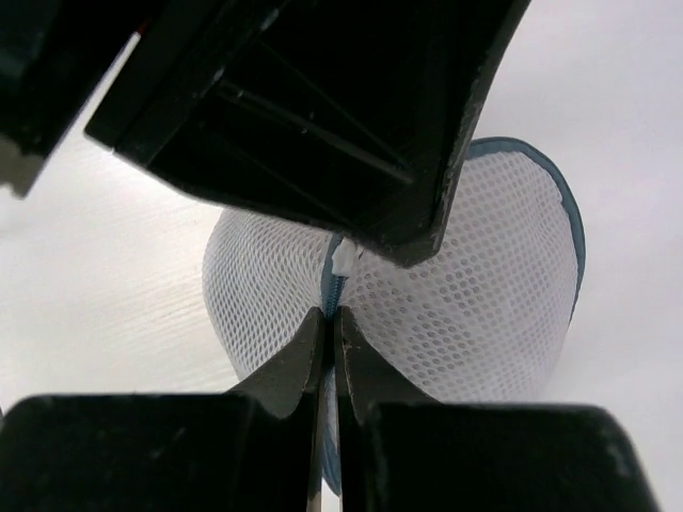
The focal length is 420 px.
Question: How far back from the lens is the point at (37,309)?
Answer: 0.287m

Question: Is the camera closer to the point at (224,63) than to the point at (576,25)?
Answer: yes

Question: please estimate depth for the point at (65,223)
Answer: 0.290m

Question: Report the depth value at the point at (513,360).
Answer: 0.173m

